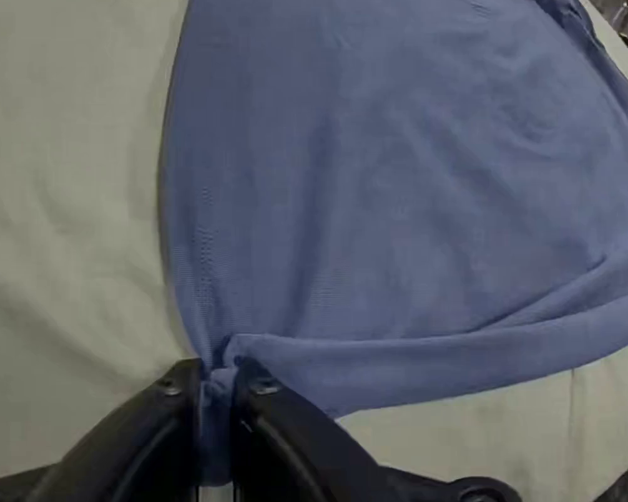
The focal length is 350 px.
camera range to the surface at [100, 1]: 14 cm
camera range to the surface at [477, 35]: 25 cm
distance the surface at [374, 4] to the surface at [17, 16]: 24 cm
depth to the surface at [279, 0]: 19 cm
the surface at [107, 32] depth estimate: 14 cm
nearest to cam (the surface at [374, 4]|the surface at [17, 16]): the surface at [17, 16]
